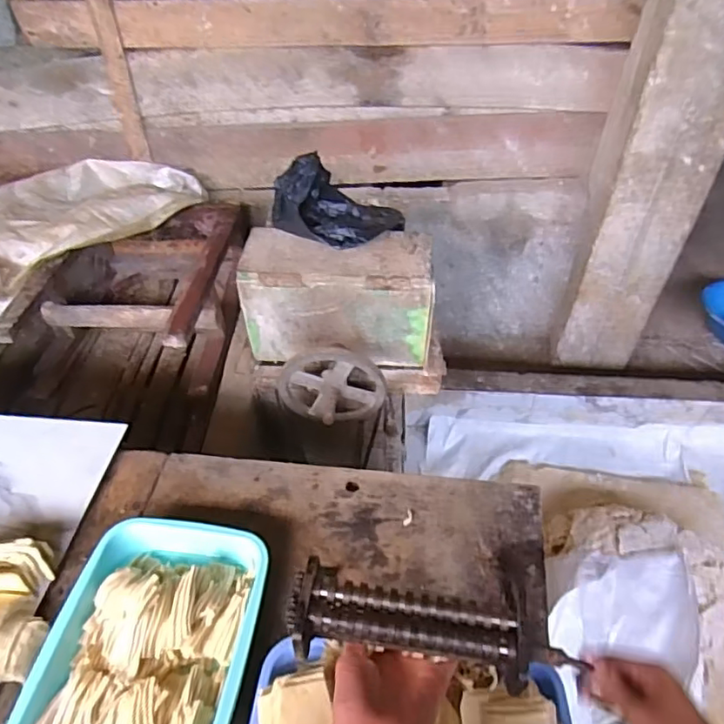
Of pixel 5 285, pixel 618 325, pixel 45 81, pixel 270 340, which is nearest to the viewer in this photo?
pixel 270 340

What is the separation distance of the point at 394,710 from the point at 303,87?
153.3 cm

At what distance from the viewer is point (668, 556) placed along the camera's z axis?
133.5 centimetres

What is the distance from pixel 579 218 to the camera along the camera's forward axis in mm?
1812

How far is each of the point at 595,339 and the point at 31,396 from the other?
64.36 inches

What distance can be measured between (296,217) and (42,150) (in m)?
1.127

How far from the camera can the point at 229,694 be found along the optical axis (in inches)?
23.38

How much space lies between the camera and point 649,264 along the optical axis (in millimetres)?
1683

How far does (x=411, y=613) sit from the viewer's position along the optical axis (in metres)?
0.446

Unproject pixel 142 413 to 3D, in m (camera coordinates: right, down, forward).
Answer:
(-0.534, 0.126, 1.409)

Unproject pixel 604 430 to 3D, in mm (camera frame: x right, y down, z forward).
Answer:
(730, 207, 1762)

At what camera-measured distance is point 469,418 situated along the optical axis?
177.1 centimetres

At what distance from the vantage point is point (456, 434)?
5.879ft

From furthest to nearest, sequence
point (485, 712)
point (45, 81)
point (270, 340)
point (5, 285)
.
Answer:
point (45, 81) > point (5, 285) > point (270, 340) > point (485, 712)

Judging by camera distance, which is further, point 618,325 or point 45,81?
point 618,325

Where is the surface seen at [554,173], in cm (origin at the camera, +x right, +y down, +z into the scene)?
(57.7, -56.4, 175.9)

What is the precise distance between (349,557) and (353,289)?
478 mm

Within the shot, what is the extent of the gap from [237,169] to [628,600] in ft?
5.049

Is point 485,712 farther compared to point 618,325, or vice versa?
point 618,325

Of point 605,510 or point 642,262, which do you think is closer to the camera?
point 605,510

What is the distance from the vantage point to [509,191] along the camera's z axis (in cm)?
176.6

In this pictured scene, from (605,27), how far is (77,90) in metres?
1.396

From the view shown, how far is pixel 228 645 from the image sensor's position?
64.9 cm
